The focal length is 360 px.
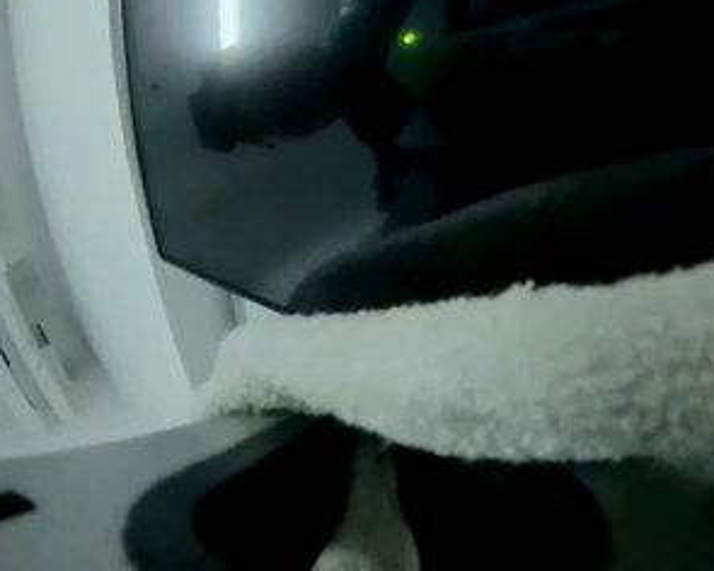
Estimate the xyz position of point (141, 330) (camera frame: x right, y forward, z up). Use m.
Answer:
(-0.586, 0.944, -0.135)

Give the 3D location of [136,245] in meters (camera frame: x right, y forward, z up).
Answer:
(-0.455, 0.699, 0.070)

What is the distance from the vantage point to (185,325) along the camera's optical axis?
0.817m

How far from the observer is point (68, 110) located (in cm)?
66.7

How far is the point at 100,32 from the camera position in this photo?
0.464m

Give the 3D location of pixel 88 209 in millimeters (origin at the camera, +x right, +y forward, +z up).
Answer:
(-697, 823, 172)

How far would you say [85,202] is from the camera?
81.8cm

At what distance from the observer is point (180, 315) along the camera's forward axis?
795 mm

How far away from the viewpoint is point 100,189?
71.4 centimetres

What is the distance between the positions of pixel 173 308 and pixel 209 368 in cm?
22.4

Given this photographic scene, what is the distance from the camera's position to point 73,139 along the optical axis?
710mm

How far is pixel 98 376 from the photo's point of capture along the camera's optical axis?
70.69 inches

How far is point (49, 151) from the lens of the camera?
88.7 centimetres
